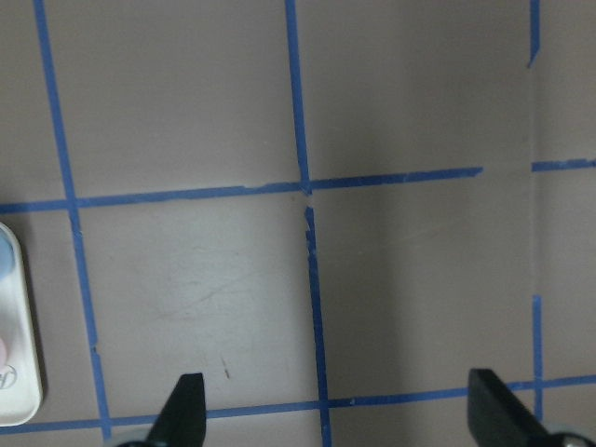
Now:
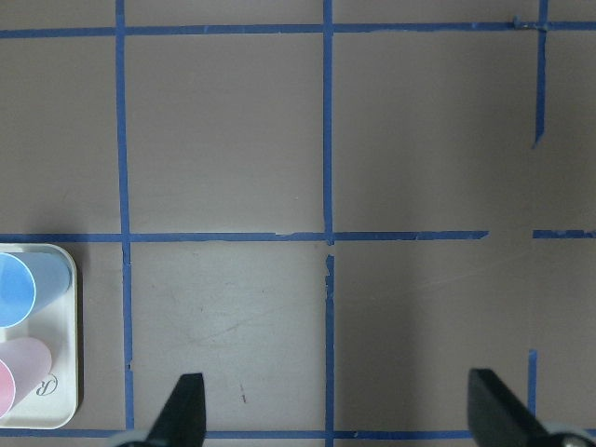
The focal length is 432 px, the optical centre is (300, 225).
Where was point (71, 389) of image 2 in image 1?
[30, 380]
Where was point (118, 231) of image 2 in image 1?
[62, 196]
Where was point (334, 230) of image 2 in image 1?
[311, 178]
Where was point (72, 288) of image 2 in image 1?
[16, 266]
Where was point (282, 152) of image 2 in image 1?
[245, 92]
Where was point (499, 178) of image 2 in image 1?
[493, 105]
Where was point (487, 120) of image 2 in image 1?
[476, 39]
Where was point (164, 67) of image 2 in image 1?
out of view
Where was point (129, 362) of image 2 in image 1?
[95, 345]
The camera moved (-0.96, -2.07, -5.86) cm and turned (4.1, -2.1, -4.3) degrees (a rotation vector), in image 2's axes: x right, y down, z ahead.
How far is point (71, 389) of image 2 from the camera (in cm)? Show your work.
Match in image 1: (30, 380)
Lens distortion: small
Corrected for the turn = (30, 380) rotated by (-4.1, 2.1, 4.3) degrees = (33, 391)
Parallax in x = 33 − 71 = -38 px
Pixels from centre = 33 − 300 = -267 px
Depth = (focal length × move right − pixels from centre × move ahead) / parallax = (432 × (-0.96) − (-267) × (-5.86)) / (-38) = (-414.72 − 1564.62) / (-38) = -1979.34 / (-38) = 52.1 cm
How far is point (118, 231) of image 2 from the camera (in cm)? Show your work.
Match in image 1: (62, 196)
Lens distortion: small
Corrected for the turn = (62, 196) rotated by (-4.1, 2.1, 4.3) degrees = (85, 210)
Parallax in x = 85 − 118 = -33 px
Pixels from centre = 85 − 300 = -215 px
Depth = (focal length × move right − pixels from centre × move ahead) / parallax = (432 × (-0.96) − (-215) × (-5.86)) / (-33) = (-414.72 − 1259.9) / (-33) = -1674.62 / (-33) = 50.7 cm
